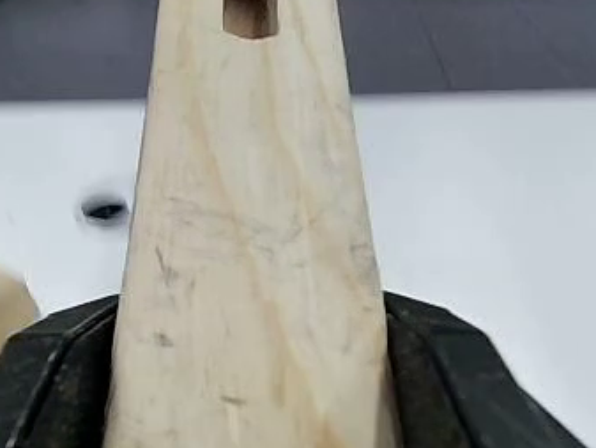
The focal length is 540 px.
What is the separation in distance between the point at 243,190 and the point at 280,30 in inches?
1.65

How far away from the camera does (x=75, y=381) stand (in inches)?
2.61

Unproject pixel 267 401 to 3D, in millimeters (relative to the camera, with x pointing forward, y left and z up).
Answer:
(73, 4, -25)

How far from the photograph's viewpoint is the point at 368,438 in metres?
0.07

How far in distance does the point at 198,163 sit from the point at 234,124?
0.01 metres

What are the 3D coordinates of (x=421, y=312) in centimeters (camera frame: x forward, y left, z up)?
(7.8, -1.8, -1.3)

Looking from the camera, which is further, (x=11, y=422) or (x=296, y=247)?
(x=296, y=247)

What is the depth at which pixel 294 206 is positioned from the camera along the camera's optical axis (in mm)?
91

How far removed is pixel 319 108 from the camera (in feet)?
0.34

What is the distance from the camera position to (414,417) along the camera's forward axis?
7.0 centimetres

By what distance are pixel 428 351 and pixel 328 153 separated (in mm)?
42

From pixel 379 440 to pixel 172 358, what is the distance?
3.1 cm

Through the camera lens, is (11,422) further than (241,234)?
No

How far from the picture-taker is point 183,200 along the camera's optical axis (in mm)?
89

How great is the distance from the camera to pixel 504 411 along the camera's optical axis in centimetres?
5.8

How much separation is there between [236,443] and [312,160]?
0.05 m

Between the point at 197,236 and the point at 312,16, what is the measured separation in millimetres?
59

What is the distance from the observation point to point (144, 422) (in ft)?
0.23

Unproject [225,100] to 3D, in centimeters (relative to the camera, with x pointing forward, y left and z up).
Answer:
(10.2, 1.4, 2.3)

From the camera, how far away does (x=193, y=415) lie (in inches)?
2.77
